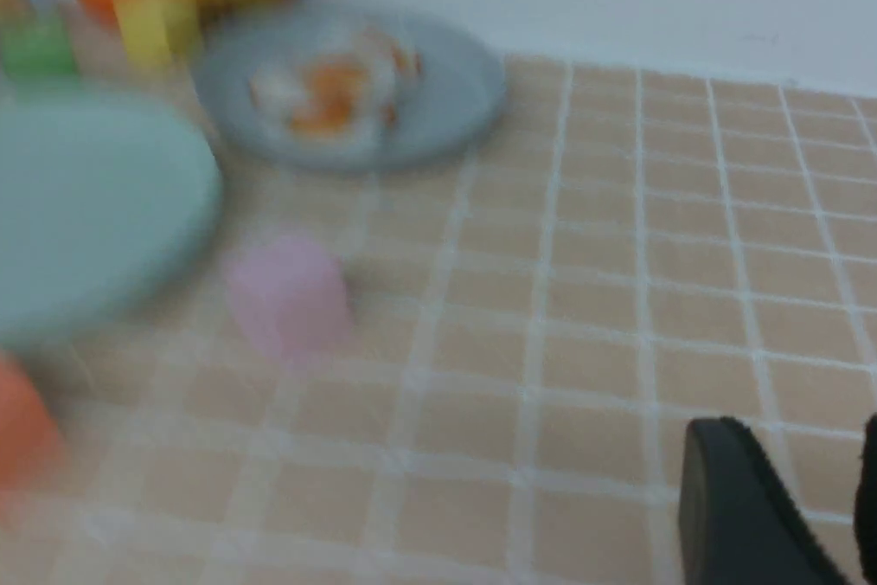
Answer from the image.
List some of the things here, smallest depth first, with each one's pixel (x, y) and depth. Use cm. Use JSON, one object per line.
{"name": "pink block", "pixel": [288, 295], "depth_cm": 30.9}
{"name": "orange and white food", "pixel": [348, 96], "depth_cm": 45.6}
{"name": "gray plate", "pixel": [462, 93], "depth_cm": 50.2}

